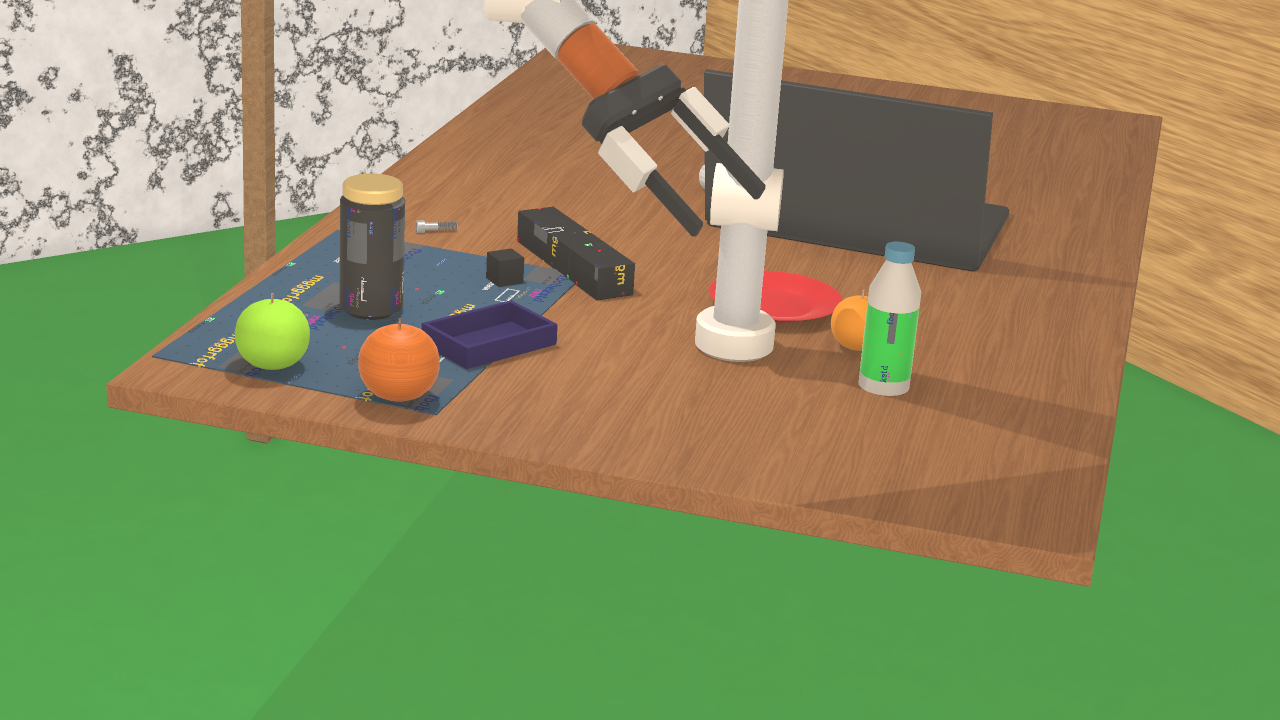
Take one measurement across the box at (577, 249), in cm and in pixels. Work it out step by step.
Actual size ~ 6.1 cm
Endpoints: (561, 273), (589, 232)
Apparent size = sqrt((589 - 561)**2 + (273 - 232)**2) = 50 px
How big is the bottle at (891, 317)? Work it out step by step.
Actual size ~ 16.2 cm
Endpoints: (882, 394), (901, 242)
Apparent size = sqrt((901 - 882)**2 + (394 - 242)**2) = 153 px
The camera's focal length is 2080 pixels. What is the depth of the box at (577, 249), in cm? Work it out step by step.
Distance = focal length * actual size / apparent size = 2080 * 6.1 / 50 = 253.8 cm
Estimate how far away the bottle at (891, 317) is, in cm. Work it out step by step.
Distance = focal length * actual size / apparent size = 2080 * 16.2 / 153 = 220.2 cm
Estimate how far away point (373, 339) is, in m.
2.050
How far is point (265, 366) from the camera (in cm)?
210.7
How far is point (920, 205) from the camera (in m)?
2.495
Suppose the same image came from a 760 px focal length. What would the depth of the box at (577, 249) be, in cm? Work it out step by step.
Distance = focal length * actual size / apparent size = 760 * 6.1 / 50 = 92.7 cm
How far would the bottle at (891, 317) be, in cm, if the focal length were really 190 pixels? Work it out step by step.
Distance = focal length * actual size / apparent size = 190 * 16.2 / 153 = 20.1 cm
